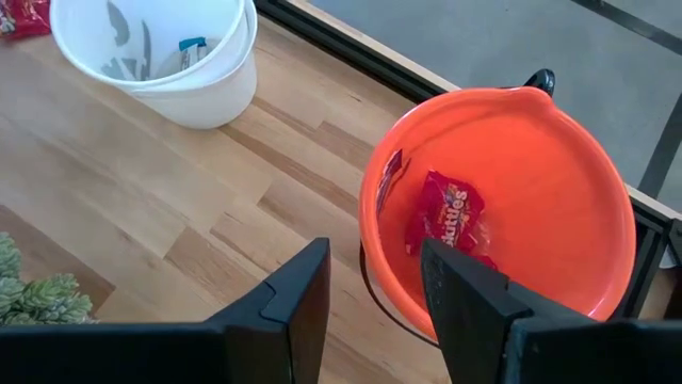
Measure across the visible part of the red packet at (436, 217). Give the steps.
Physical size: about 5.7 cm
Edges: (416, 210), (474, 231)
Size in pixels = sqrt((474 - 416)^2 + (231 - 210)^2) = 62 px
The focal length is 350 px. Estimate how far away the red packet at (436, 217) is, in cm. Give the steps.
Distance = focal length * physical size / size in pixels = 350 * 5.7 / 62 = 32.2 cm
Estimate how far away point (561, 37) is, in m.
1.426
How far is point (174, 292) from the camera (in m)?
0.321
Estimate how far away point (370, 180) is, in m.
0.214
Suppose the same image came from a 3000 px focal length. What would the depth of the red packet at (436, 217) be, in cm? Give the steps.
Distance = focal length * physical size / size in pixels = 3000 * 5.7 / 62 = 275.8 cm
